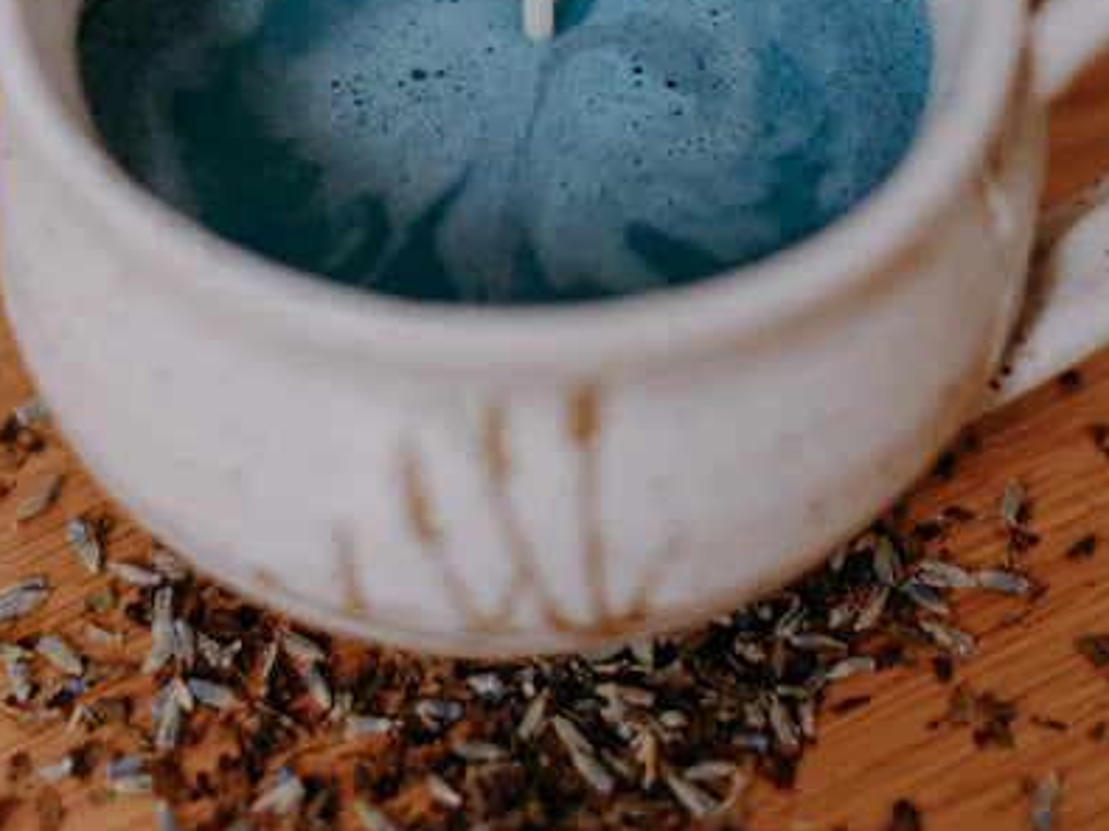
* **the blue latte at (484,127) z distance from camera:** 40.2 cm
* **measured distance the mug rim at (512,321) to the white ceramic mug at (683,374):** 1.7 cm
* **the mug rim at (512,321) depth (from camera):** 33.8 cm
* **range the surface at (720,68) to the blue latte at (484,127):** 2.6 cm
